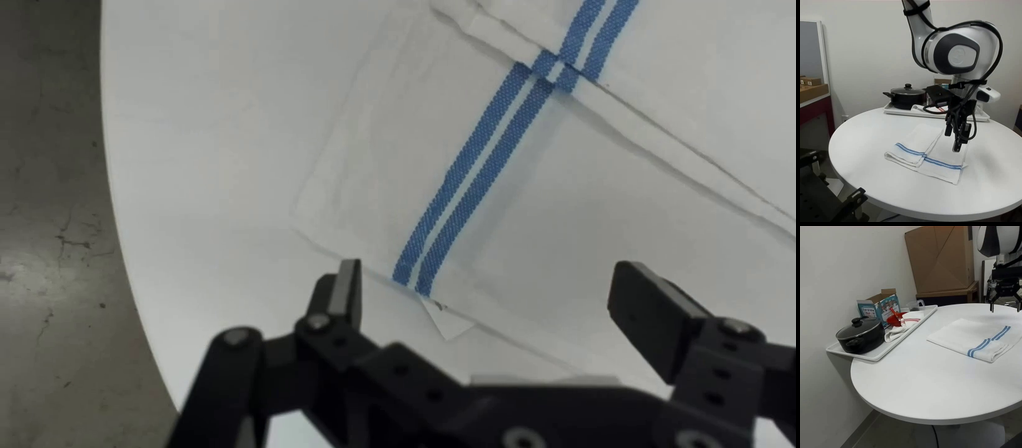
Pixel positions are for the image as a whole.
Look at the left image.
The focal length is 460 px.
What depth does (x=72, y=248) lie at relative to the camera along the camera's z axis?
0.95 meters

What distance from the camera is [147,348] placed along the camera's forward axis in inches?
40.40

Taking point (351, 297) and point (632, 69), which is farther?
point (632, 69)

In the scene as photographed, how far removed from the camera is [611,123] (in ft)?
0.79

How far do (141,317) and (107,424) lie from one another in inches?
42.15

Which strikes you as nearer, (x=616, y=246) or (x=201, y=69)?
(x=201, y=69)

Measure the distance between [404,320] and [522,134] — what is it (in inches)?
4.85

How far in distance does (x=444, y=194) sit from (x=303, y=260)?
0.09 meters

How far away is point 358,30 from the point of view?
223mm

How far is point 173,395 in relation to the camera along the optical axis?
0.898 ft

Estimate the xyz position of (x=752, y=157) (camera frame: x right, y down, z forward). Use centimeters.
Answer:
(19.4, -3.7, 25.0)

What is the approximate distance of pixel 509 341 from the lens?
27.4cm

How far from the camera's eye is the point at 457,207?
249 mm

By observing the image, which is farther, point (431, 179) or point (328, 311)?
point (431, 179)

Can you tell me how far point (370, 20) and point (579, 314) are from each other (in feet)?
0.66

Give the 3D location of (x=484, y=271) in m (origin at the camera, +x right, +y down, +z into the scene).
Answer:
(0.049, 0.026, 0.260)

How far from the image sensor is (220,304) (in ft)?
0.85
